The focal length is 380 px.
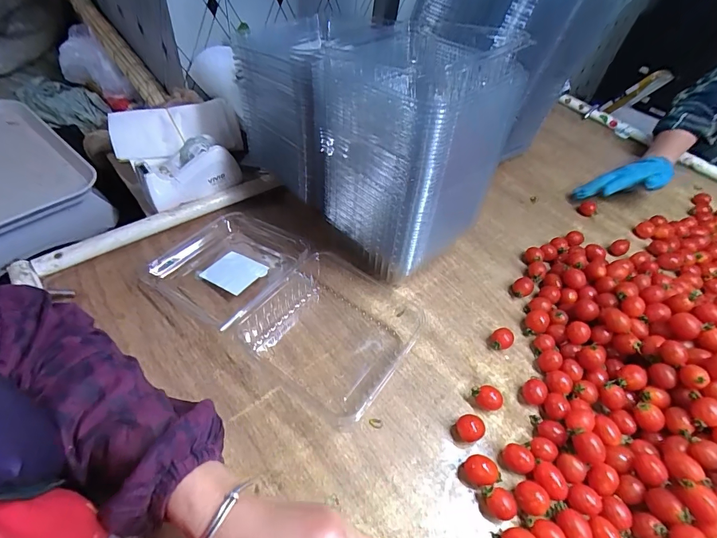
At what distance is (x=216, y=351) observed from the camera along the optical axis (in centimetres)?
45.2

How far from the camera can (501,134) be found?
44.5 cm

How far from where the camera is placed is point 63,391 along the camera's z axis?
27.4 centimetres

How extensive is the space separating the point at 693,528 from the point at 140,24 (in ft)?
3.824

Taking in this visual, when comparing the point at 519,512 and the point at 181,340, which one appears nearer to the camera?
the point at 519,512

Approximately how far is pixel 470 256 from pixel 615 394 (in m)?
0.263

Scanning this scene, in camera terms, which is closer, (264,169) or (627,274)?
(627,274)

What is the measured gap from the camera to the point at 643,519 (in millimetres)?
368

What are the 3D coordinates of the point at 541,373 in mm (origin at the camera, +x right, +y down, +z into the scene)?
(231, 132, 486)

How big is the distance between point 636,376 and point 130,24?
113.8 cm

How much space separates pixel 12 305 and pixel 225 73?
1.702 feet

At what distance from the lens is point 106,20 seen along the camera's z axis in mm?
943

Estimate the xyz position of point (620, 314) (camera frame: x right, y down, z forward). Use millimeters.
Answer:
(331, 58, 485)

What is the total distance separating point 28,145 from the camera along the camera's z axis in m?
0.634

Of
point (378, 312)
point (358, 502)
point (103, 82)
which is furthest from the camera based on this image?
point (103, 82)

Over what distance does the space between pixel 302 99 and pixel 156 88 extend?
1.638 ft

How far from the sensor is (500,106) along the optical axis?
1.331 ft

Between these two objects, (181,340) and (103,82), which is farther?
(103,82)

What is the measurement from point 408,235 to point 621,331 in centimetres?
29.7

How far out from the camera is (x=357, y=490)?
37.4 cm

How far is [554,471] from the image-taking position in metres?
0.394

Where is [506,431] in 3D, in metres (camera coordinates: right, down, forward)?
(0.167, 0.183, 0.432)

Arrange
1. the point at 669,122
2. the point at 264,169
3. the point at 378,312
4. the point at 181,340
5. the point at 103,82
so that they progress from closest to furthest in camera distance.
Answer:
the point at 181,340
the point at 378,312
the point at 264,169
the point at 669,122
the point at 103,82
